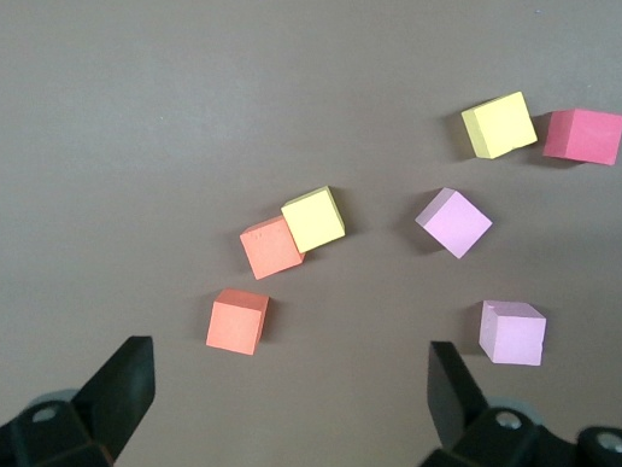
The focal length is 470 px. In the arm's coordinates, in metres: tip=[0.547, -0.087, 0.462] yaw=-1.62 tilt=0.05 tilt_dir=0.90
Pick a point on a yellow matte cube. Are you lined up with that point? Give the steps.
Yellow matte cube: pixel (312, 216)
Spot straight below the gripper: (326, 220)
Error right in the picture ≈ -0.017 m
Error up in the picture ≈ 0.004 m
Picture right, in the arm's axes = (cos(yaw), sin(yaw)) = (cos(-1.62), sin(-1.62)) = (-0.049, -0.999)
Picture up, in the arm's axes = (-sin(yaw), cos(yaw)) = (0.999, -0.049)
Move = error right × picture right + error up × picture up = -0.017 × (-0.049, -0.999) + 0.004 × (0.999, -0.049) = (0.005, 0.017) m
Target = tip + move = (0.547, -0.087) + (0.005, 0.017) = (0.552, -0.070) m
Length of the move = √(0.005² + 0.017²) = 0.018 m
Lined up (within 0.02 m)? 0.018 < 0.02, so yes
